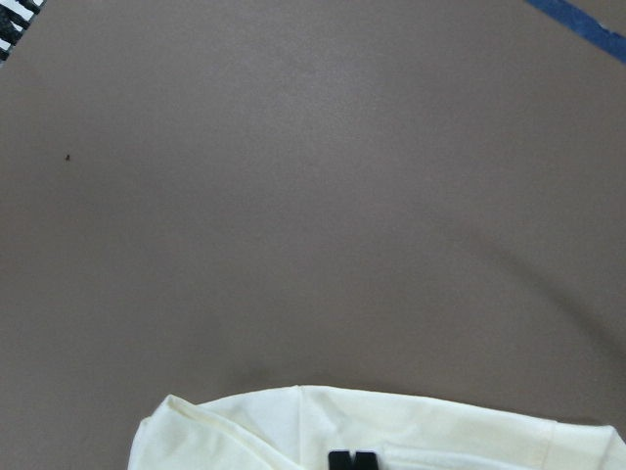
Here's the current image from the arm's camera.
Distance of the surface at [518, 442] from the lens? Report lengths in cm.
19.7 cm

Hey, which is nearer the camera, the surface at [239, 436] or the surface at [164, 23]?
the surface at [239, 436]

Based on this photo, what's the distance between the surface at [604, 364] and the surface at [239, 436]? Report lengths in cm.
16.8 cm

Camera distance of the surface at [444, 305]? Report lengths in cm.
21.2 cm

